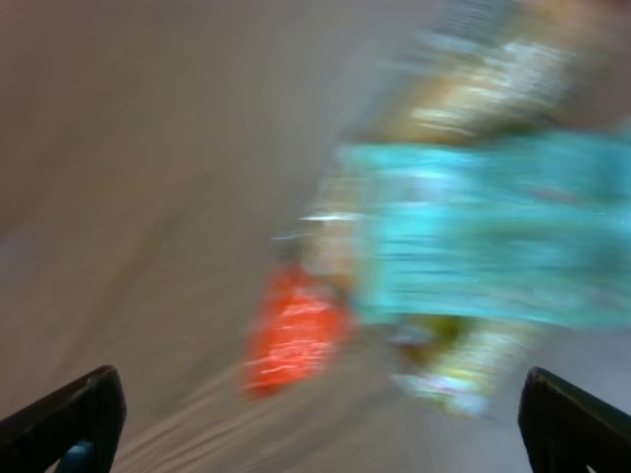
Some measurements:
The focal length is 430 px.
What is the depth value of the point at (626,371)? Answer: 240 mm
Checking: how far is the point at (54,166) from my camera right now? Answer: 326 mm
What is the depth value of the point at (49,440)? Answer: 70 mm
